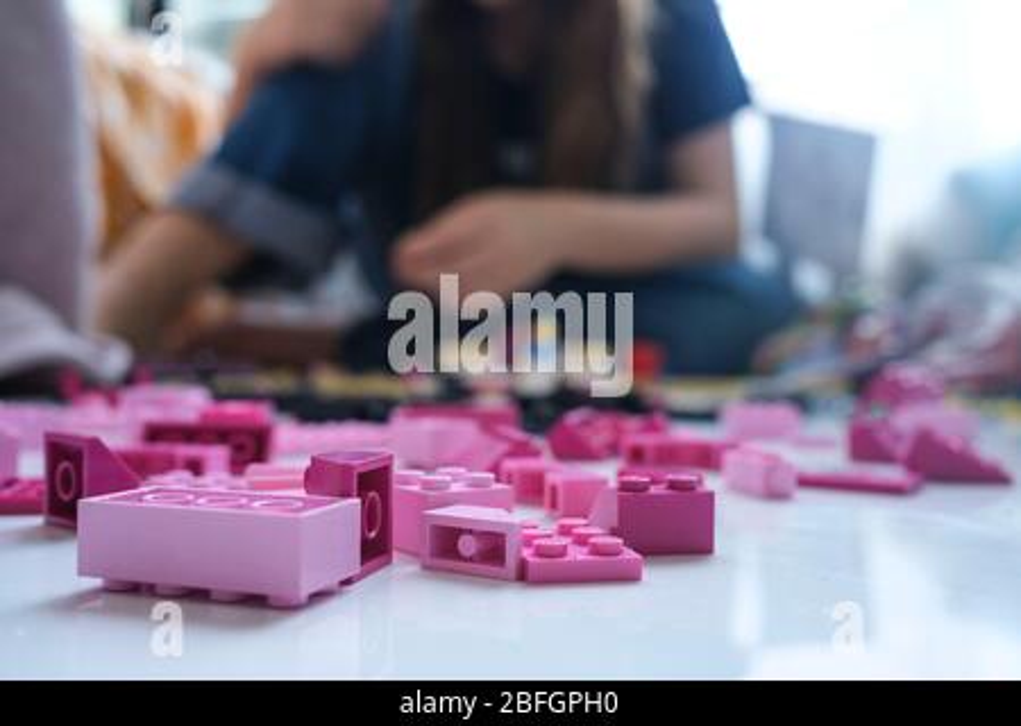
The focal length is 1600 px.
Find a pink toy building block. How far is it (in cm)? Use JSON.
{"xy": [221, 543], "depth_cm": 19.9}
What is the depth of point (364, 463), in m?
0.206
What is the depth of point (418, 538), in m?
0.211
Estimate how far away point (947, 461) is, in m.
0.254
